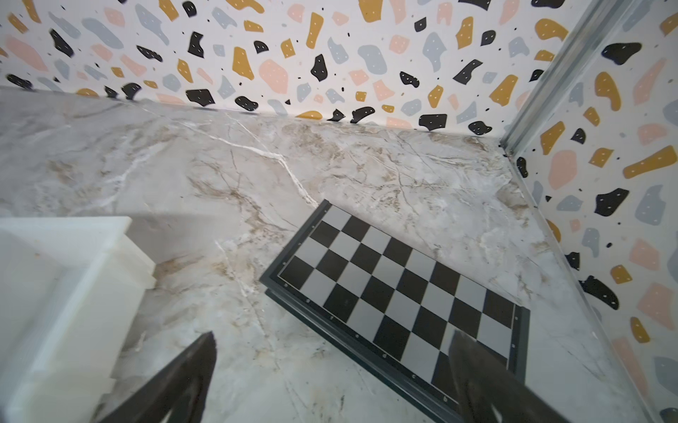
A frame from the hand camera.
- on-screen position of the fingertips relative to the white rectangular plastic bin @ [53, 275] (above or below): below
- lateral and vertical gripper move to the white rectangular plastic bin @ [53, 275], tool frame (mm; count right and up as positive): -312, -89
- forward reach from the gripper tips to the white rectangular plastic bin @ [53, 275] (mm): 138
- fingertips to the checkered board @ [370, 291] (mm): 153
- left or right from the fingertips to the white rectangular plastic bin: left
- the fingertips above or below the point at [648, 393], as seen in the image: above
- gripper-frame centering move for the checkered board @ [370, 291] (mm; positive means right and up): 35, -89
